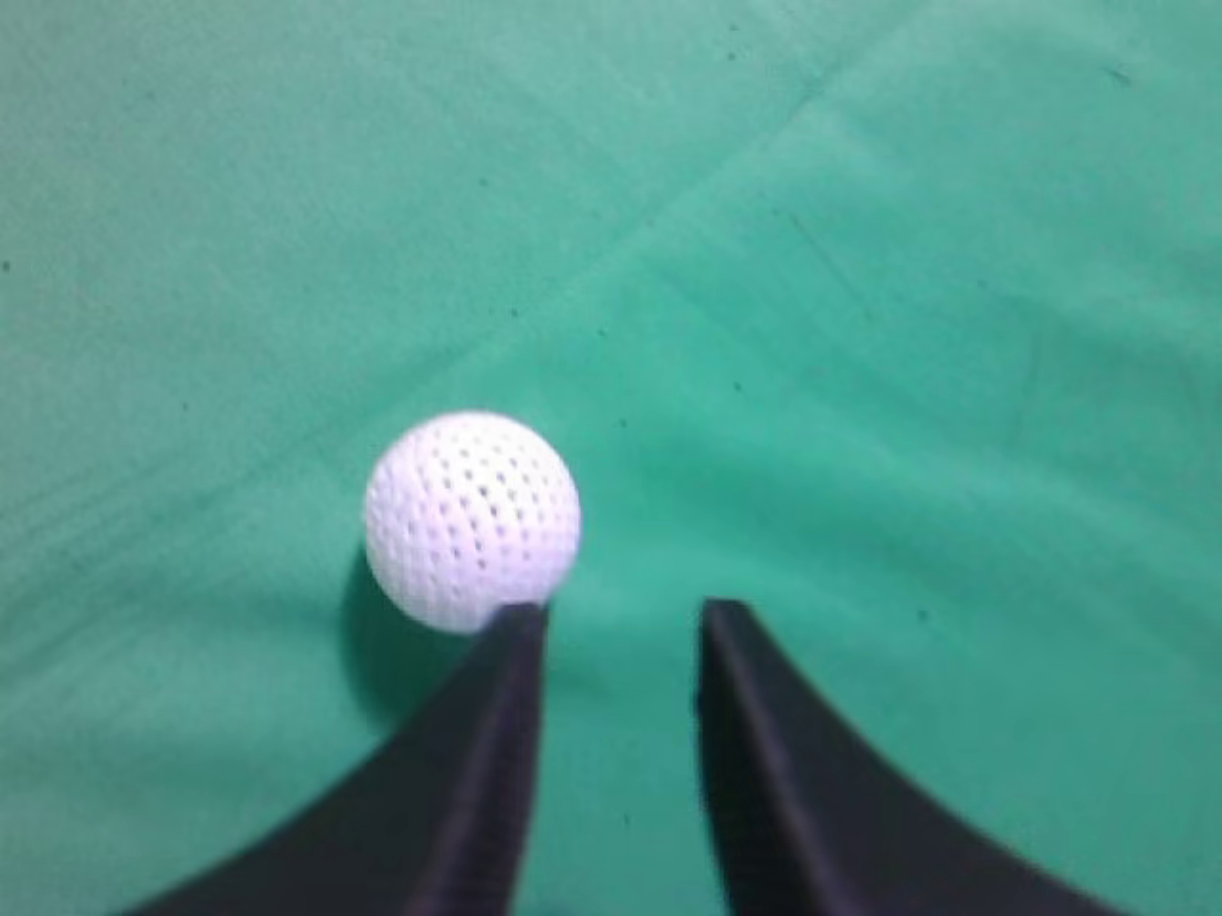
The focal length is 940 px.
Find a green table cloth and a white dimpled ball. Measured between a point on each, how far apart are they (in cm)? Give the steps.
Green table cloth: pixel (846, 285), depth ≈ 21.6 cm
White dimpled ball: pixel (472, 510), depth ≈ 16.2 cm
Difference in the image plane ≈ 9.1 cm
Depth difference = 21.6 − 16.2 = 5.4 cm
Total distance = √(difference in the image plane² + depth difference²) = √(9.1² + 5.4²) = 10.6 cm
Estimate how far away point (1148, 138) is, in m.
0.227
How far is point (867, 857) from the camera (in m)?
0.067
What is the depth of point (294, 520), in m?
0.200
